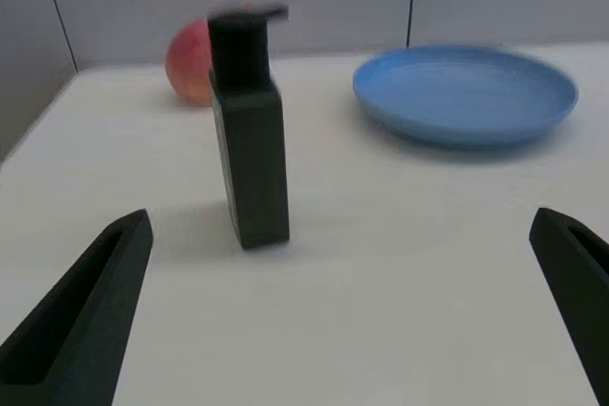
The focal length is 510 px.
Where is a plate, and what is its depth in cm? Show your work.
Position in the image: (464, 96)
Edges: (355, 91), (575, 102)
Apparent span = sqrt((575 - 355)^2 + (102 - 91)^2) = 220 px
Physical span ≈ 19.4 cm
Distance from the camera = focal length * physical span / apparent span = 510 * 19.4 / 220 = 45.0 cm
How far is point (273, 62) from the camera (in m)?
0.599
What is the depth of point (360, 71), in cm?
48.8
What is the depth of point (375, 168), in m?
0.404
